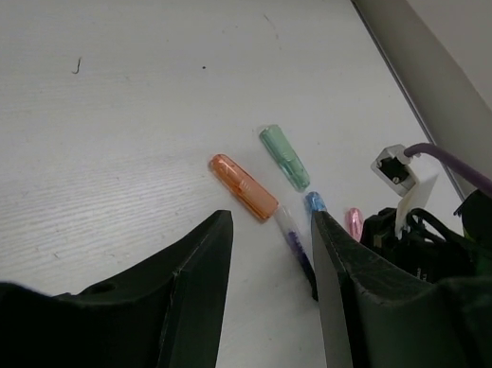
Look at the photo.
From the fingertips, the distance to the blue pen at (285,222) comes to 26 cm.
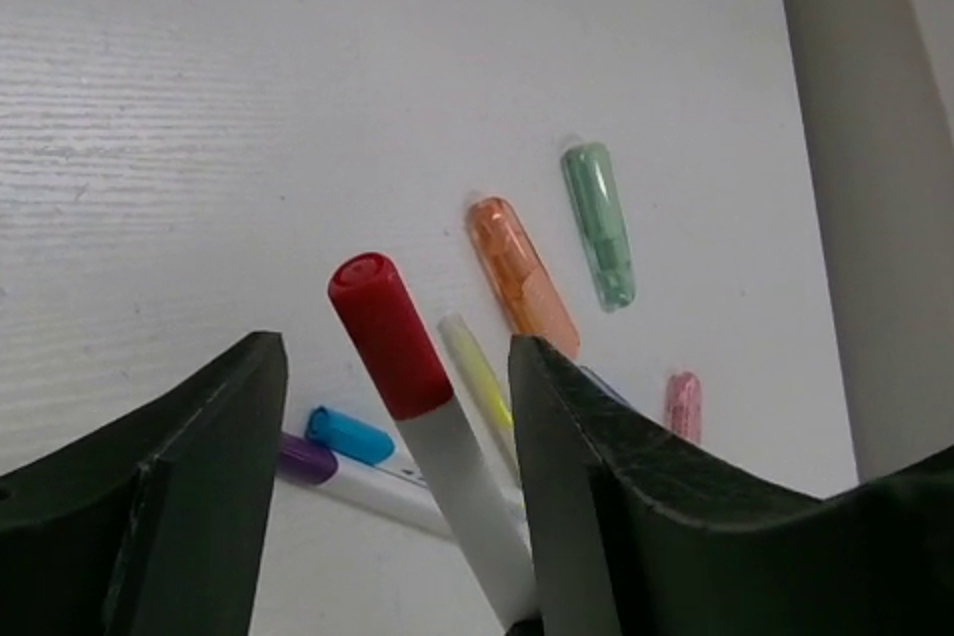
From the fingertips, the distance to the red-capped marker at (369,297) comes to 2 cm.
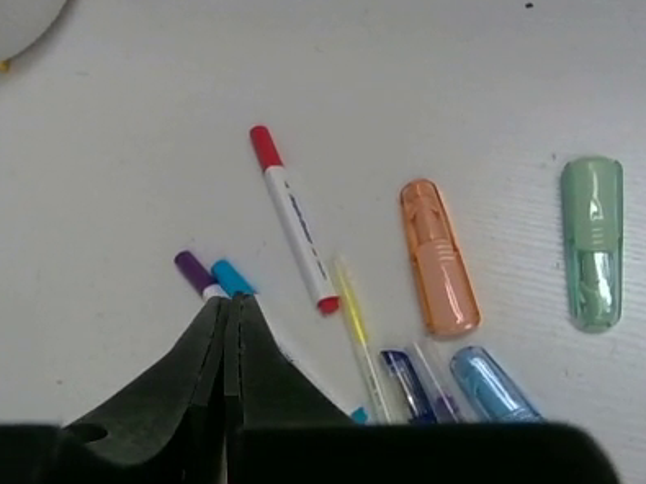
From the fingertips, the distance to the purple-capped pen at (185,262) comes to 24 cm.
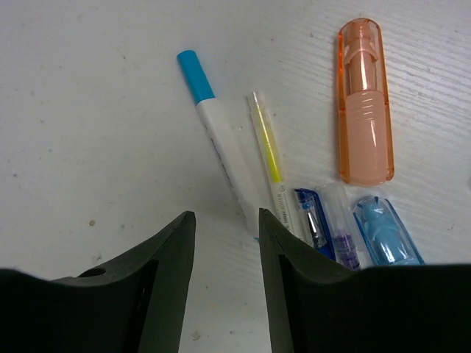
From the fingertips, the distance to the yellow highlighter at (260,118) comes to 6 cm.
